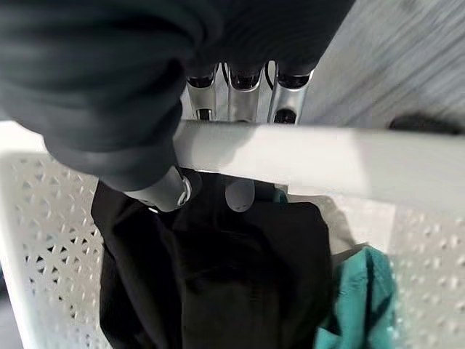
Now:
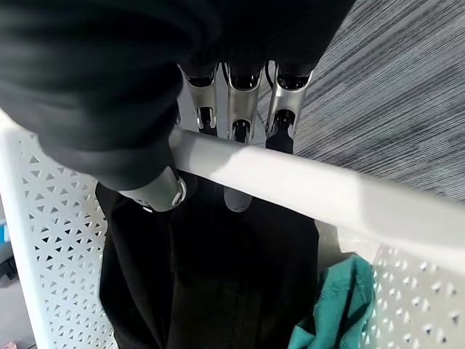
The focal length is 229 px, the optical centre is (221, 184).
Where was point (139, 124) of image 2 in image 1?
on the gripper
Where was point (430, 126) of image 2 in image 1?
hidden
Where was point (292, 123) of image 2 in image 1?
on the gripper
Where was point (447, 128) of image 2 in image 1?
hidden
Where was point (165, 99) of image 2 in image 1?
on the gripper
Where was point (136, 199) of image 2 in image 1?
on the gripper
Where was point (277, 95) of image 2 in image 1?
on the gripper
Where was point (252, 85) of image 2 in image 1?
on the gripper
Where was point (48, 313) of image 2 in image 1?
out of view
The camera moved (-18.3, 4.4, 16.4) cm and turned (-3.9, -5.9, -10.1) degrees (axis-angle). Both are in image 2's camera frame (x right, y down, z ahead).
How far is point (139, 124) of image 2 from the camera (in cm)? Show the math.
In image 1: it moves with the camera, so can't triangulate
Depth ≈ 5.3 cm
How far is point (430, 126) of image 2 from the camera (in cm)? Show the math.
In image 1: hidden, so can't triangulate
Depth ≈ 47.4 cm
